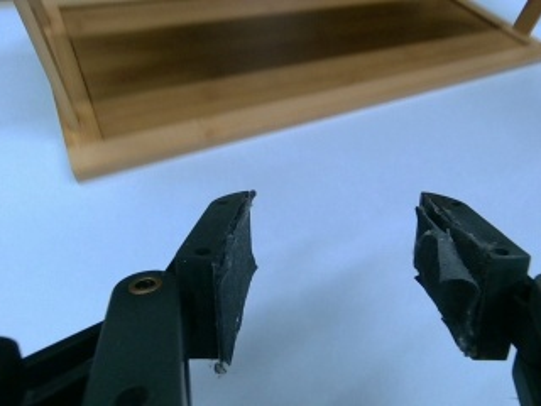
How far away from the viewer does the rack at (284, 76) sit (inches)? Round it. 12 inches.
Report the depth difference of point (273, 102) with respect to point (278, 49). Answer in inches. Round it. -2 inches.
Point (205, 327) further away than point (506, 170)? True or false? False.
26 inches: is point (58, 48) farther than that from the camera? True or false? False.
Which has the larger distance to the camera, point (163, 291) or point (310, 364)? Point (310, 364).
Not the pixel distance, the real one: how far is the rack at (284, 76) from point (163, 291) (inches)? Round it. 10 inches.
